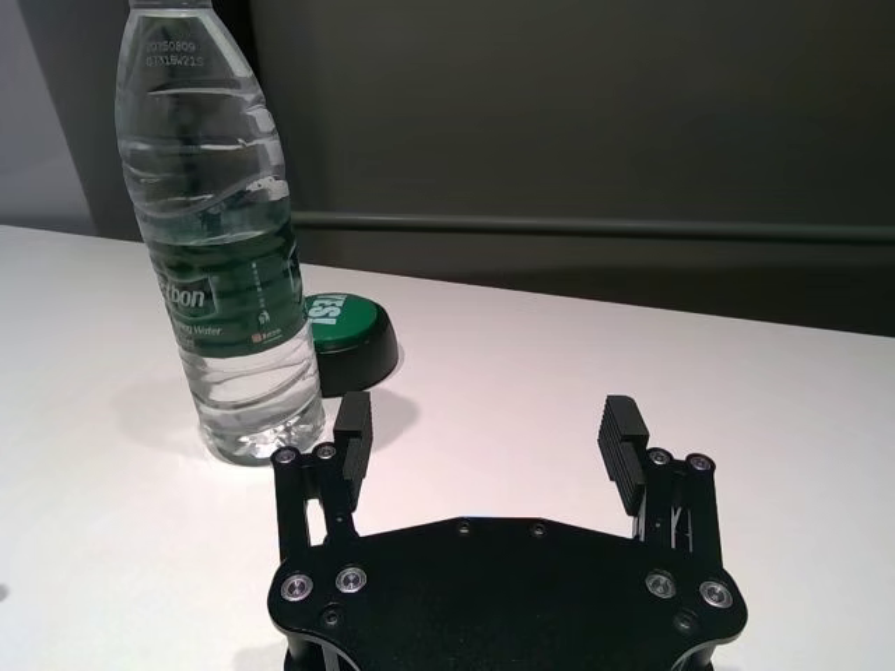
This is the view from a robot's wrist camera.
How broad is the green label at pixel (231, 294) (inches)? About 2.2in across.
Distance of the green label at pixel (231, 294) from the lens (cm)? Around 22.6cm.
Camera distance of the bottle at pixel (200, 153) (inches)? 7.9in.
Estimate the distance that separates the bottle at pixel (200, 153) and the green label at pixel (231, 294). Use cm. It comes to 5.6cm.
